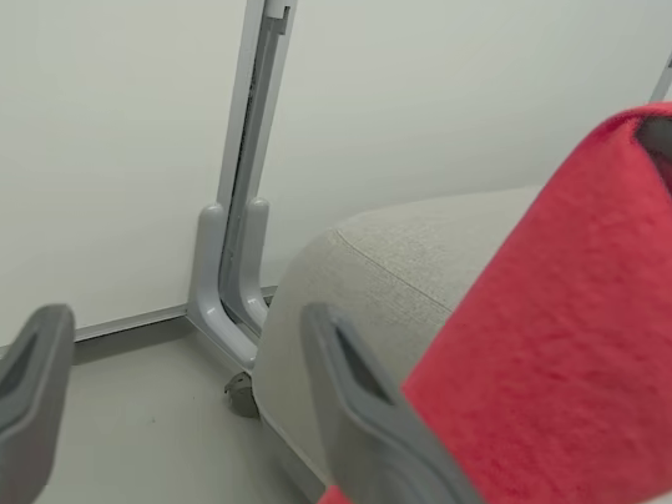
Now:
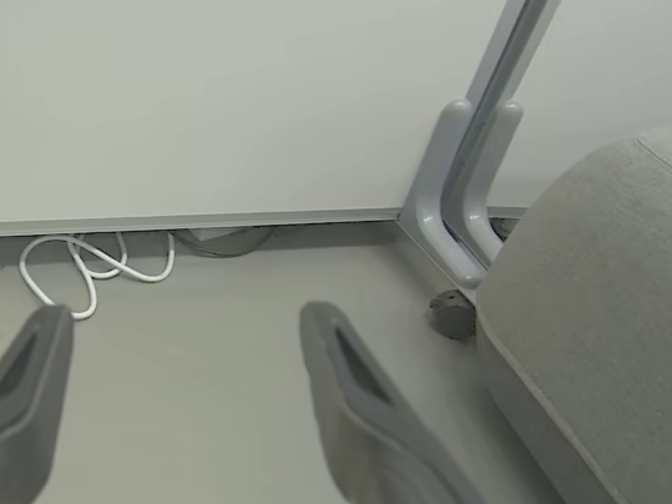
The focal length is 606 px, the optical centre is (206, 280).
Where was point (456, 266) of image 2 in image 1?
[239, 349]
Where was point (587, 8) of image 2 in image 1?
[298, 114]
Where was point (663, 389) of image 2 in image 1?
hidden
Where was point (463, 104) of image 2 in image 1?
[215, 207]
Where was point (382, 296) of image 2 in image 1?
[183, 389]
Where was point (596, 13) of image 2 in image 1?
[307, 117]
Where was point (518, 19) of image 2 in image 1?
[243, 131]
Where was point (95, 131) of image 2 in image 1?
out of view
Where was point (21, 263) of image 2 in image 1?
out of view
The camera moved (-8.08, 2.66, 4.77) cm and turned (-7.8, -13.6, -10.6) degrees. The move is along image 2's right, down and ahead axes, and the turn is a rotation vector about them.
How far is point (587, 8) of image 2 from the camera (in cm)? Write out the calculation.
In image 1: (298, 114)
Lens distortion: too large to triangulate
Estimated depth ≈ 69.3 cm
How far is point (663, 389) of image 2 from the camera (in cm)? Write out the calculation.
In image 1: hidden, so can't triangulate
Estimated depth ≈ 42.5 cm
